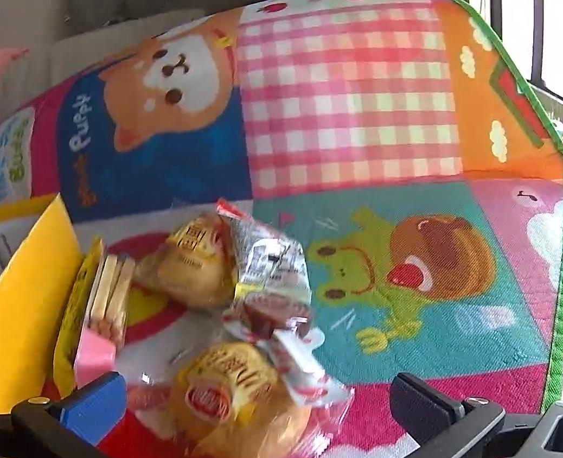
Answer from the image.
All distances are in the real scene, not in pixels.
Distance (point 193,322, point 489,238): 22.7 centimeters.
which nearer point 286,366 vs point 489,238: Point 286,366.
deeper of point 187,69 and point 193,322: Point 187,69.
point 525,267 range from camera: 25.9 centimeters.
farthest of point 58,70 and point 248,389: Point 58,70.
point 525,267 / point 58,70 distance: 110.4 centimeters.
